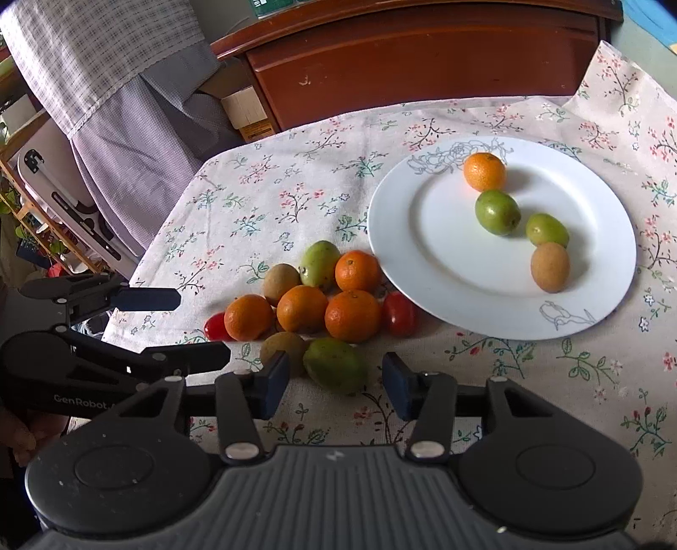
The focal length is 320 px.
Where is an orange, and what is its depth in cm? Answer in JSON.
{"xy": [353, 312], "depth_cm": 17.0}
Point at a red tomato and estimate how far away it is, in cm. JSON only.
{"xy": [400, 317], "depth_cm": 16.9}
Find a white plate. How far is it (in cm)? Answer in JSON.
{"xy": [469, 276], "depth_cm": 18.1}
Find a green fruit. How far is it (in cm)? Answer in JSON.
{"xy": [497, 210], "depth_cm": 17.6}
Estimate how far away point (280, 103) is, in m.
0.35
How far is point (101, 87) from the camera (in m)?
0.36
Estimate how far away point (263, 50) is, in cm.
28.9
